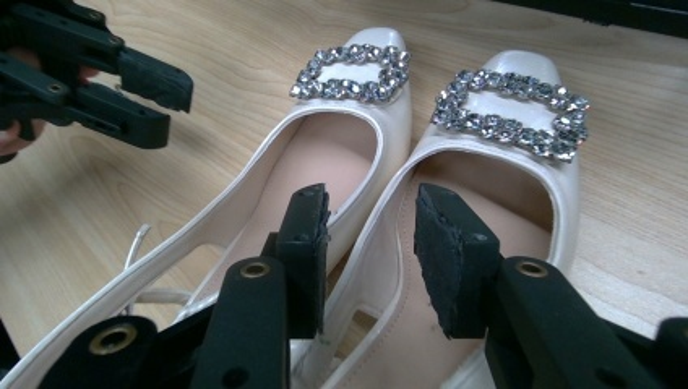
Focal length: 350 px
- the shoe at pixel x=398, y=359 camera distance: 15.9cm
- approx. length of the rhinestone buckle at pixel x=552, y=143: 5.6cm
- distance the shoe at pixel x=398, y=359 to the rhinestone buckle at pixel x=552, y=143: 11.1cm
